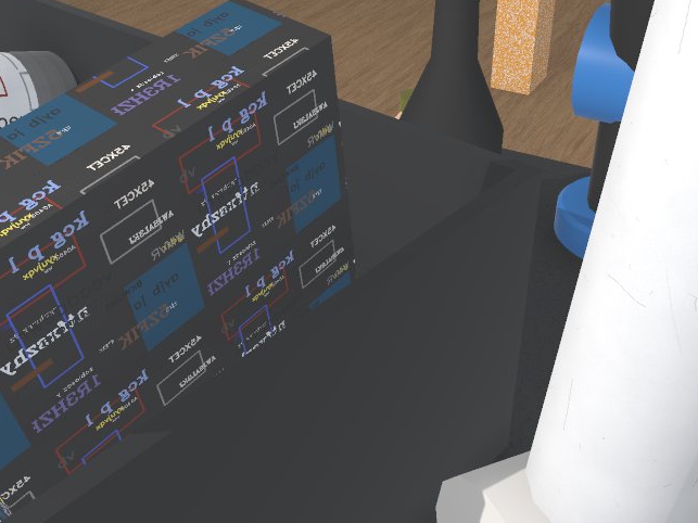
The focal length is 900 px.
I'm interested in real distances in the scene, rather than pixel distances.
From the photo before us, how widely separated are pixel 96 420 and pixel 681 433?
231mm

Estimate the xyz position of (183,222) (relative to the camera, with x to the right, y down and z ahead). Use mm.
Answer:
(-66, -16, 365)

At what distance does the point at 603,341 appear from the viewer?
0.314 metres

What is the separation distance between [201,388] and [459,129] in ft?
1.020

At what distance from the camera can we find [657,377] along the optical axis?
0.991 feet

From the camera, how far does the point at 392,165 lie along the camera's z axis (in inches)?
22.45

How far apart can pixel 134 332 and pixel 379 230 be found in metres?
0.263

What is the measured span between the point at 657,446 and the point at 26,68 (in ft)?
1.983

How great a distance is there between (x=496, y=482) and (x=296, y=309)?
0.131 meters

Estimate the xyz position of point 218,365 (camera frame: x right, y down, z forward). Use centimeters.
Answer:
(-6.1, 4.9, 42.6)

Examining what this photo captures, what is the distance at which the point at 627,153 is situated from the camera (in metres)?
0.280

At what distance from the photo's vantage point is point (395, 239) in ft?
1.962

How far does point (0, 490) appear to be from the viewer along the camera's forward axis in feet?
1.156

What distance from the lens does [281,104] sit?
37.9cm

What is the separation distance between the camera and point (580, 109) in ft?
2.549

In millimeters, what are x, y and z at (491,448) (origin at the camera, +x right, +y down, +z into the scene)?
(97, 127, 606)

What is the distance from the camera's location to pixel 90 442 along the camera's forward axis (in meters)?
0.380
